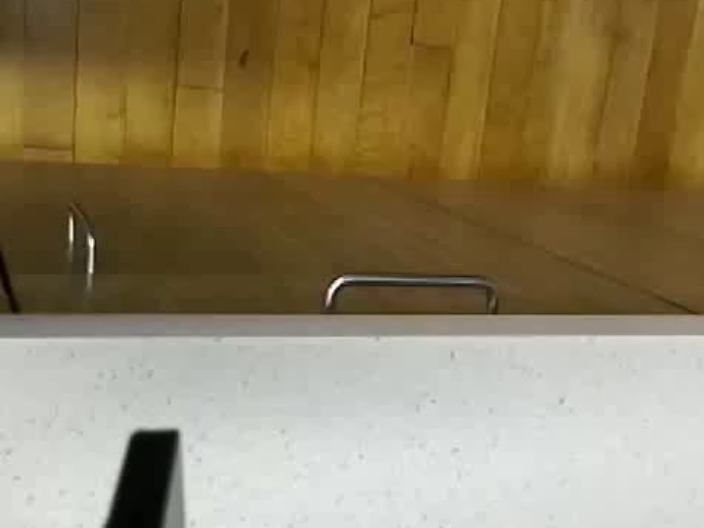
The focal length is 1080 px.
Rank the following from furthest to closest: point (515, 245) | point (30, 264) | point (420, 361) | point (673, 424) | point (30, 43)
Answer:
point (30, 43) → point (515, 245) → point (30, 264) → point (673, 424) → point (420, 361)

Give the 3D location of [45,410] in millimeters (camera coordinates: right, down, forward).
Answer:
(-125, 59, 430)

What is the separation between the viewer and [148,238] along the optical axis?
32.23 inches

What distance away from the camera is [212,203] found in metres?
0.987

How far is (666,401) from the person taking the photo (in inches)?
21.20

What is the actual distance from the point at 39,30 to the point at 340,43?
1.257 feet

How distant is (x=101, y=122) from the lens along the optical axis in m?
1.341

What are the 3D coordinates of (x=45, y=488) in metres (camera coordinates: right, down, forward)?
(-0.128, 0.093, 0.436)

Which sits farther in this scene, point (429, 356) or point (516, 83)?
point (516, 83)

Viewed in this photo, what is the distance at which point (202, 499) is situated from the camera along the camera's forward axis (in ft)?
1.519

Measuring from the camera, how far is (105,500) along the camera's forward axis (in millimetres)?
447

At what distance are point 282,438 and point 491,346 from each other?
105mm

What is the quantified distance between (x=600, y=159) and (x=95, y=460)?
4.178 feet

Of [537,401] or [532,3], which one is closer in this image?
[537,401]

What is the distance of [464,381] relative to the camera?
496mm

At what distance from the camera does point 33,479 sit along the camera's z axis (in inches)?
17.08

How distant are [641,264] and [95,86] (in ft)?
2.403

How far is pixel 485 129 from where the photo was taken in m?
1.533

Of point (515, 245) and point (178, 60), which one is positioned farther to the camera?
point (178, 60)

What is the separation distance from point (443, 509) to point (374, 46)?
102.3 cm

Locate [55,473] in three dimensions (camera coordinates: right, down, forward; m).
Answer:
(-0.123, 0.087, 0.437)

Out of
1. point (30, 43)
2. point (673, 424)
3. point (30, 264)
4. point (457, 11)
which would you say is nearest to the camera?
point (673, 424)

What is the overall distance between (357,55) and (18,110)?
0.443m
